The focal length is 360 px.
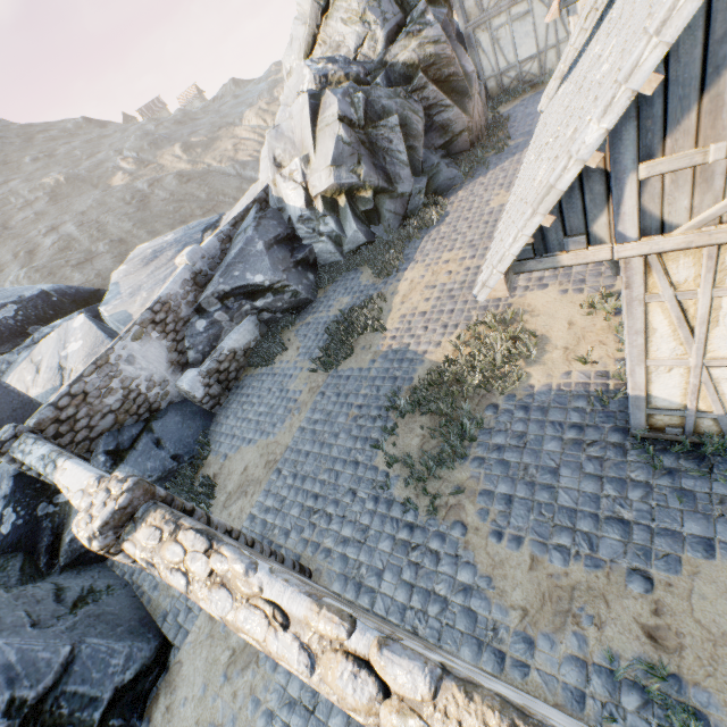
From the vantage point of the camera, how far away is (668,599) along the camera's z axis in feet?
12.0

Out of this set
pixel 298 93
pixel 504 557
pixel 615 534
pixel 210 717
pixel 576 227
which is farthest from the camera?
pixel 298 93

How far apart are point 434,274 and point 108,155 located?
75.1 metres

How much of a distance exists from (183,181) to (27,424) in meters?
48.4

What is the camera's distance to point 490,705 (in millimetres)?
1604

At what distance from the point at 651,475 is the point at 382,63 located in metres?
14.1

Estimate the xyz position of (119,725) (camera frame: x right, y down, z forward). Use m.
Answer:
(-3.51, 5.21, 5.23)

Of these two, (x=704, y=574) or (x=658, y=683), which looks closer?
(x=658, y=683)

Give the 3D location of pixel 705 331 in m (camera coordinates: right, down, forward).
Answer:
(3.06, -0.29, 3.25)

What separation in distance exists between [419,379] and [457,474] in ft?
6.78

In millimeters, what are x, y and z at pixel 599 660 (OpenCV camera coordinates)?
(2335, 2943, 3602)

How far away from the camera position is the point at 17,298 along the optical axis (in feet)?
48.3

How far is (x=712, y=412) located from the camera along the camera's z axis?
3963 millimetres

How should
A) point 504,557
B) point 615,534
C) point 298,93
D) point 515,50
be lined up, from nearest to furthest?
point 615,534 → point 504,557 → point 298,93 → point 515,50

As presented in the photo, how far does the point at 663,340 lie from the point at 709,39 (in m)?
2.48

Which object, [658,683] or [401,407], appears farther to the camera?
[401,407]

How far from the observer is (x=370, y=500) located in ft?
19.8

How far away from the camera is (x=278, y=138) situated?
42.0 feet

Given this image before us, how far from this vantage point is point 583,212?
2.76 metres

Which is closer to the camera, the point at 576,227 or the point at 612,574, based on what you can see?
the point at 576,227

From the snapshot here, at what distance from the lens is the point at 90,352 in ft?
36.7

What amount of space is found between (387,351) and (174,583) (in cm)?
618

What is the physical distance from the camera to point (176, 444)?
9289 mm
